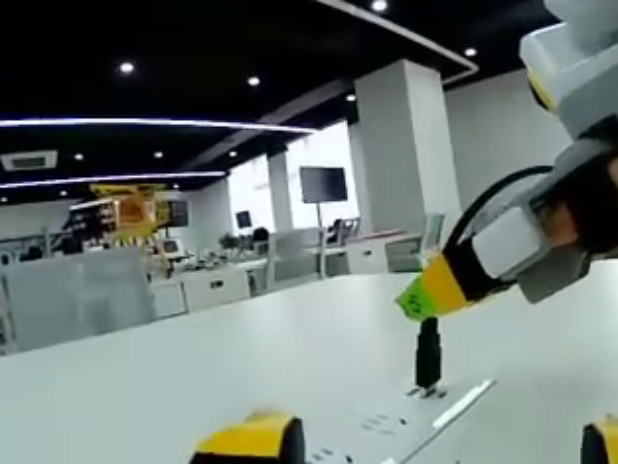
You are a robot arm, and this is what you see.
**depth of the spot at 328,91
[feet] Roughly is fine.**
17ft

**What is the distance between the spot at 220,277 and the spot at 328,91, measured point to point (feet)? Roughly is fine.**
12ft

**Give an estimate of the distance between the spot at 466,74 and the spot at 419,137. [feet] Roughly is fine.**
5ft

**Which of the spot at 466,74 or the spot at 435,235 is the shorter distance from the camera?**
the spot at 435,235

